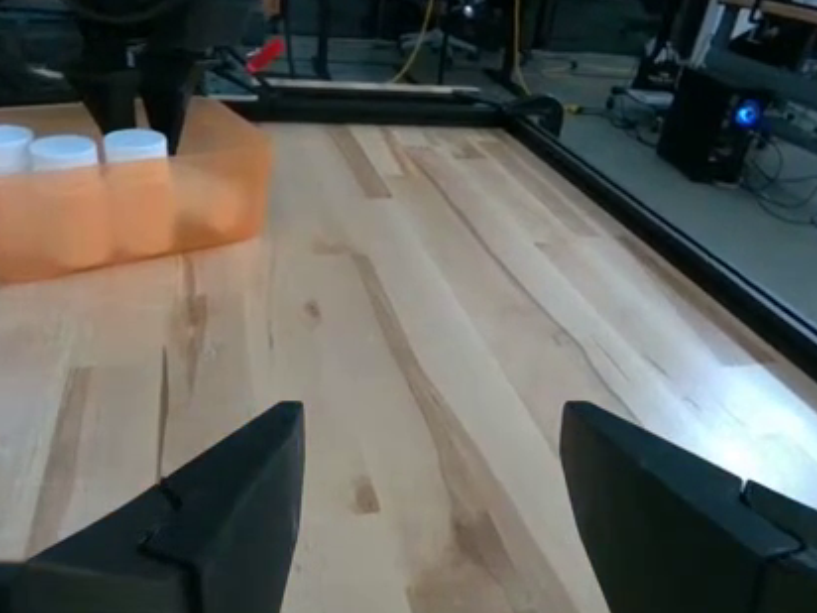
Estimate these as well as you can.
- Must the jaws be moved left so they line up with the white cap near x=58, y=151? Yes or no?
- yes
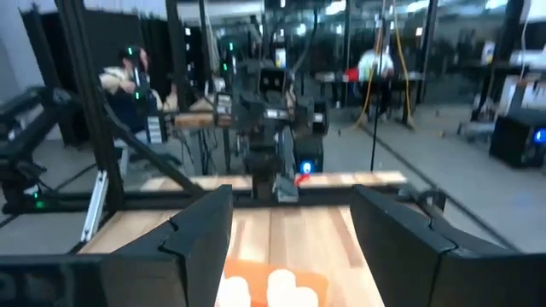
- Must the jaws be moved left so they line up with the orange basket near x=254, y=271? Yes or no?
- yes
